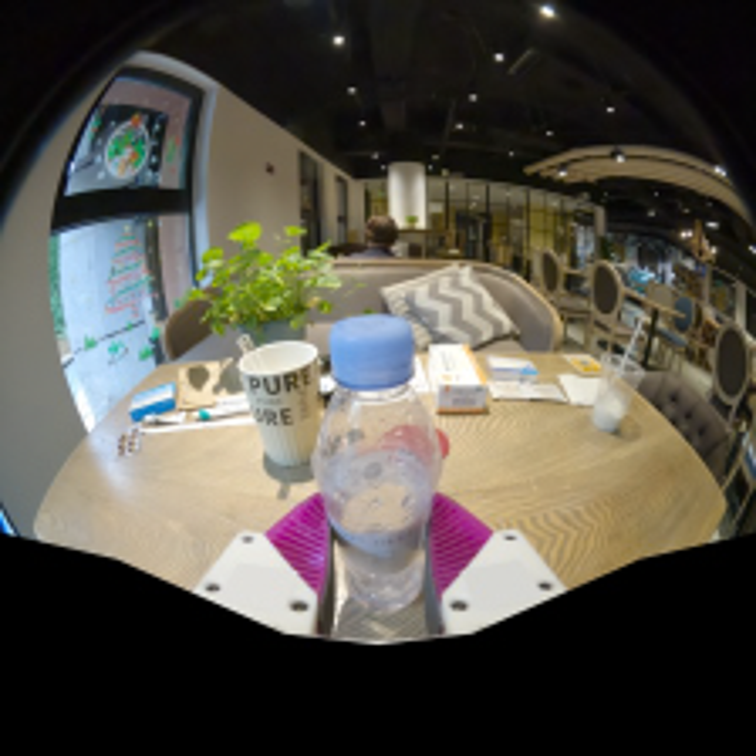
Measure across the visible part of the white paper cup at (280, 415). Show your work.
Real span ≈ 14.8 cm
Edge pixels: (280, 342), (280, 464)
Span in the image = 464 - 342 = 122 px
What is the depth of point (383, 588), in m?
0.13
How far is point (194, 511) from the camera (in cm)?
25.5
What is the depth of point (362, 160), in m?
4.84
